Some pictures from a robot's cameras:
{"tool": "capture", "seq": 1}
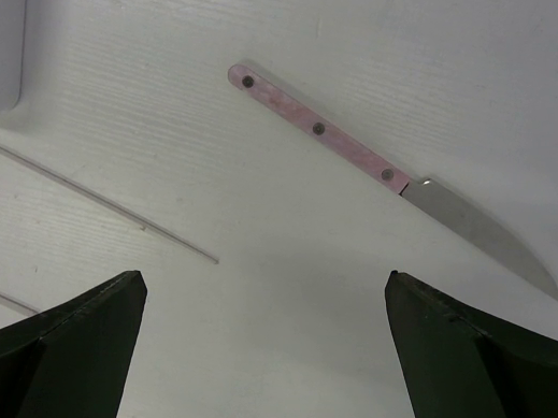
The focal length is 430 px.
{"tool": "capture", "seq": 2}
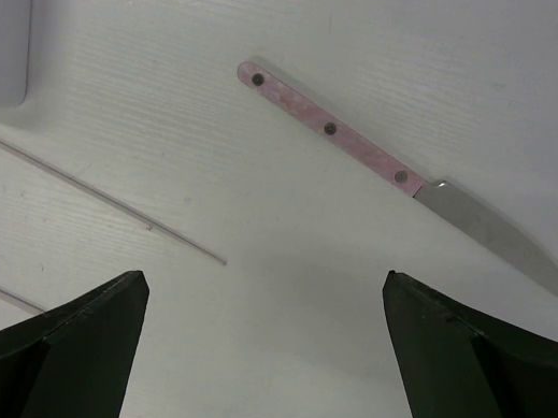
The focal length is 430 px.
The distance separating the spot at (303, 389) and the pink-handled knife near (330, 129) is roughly 17.4 cm.
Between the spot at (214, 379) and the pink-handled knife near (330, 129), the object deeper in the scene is the spot at (214, 379).
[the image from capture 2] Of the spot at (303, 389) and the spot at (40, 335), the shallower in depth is the spot at (40, 335).
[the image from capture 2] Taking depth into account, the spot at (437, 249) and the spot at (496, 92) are 8.9 cm apart.
